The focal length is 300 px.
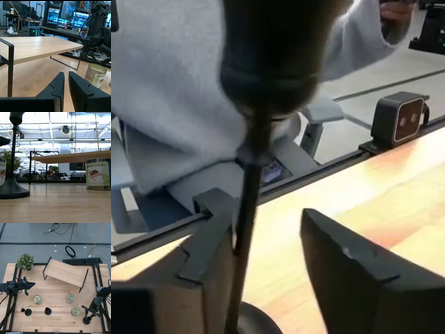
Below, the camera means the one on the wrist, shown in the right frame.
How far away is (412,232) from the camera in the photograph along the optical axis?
10.09 inches

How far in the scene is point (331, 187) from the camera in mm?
299

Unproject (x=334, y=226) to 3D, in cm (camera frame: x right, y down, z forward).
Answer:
(1.6, 1.8, 9.1)

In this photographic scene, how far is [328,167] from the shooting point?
0.33m

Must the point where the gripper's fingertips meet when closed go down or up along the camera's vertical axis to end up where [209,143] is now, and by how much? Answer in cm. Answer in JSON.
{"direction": "up", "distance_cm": 6.9}

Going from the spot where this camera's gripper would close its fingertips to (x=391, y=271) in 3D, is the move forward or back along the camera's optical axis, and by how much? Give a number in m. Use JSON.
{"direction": "back", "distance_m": 0.044}

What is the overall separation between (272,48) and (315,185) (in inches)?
9.60

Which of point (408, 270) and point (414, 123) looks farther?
point (414, 123)

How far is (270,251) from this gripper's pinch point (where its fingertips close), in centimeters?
14.3

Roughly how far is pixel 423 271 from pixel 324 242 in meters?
0.03

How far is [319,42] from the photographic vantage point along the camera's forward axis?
66 mm

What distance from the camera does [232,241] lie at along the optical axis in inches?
3.59

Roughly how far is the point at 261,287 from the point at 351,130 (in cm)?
196.1

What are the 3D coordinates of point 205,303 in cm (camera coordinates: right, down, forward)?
(-1.5, 2.8, 5.9)

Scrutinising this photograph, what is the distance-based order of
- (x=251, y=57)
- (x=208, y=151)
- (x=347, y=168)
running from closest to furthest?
(x=251, y=57) < (x=347, y=168) < (x=208, y=151)

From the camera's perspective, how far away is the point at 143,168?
0.63 m

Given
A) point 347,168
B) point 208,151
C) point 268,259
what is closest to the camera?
point 268,259

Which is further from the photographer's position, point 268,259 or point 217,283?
point 268,259

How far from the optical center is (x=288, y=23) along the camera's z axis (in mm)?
62

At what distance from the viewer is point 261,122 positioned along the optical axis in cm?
7.3

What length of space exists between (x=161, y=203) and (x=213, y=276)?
25.21 inches

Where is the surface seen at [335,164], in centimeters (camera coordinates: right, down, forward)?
(6.0, -0.2, 33.2)

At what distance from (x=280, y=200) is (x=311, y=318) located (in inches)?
4.28

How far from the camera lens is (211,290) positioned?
0.06 metres

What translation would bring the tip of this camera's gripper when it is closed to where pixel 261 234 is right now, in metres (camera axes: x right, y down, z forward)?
(-0.010, 0.038, 0.145)

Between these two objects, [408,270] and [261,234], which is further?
[261,234]

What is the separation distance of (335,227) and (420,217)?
207mm
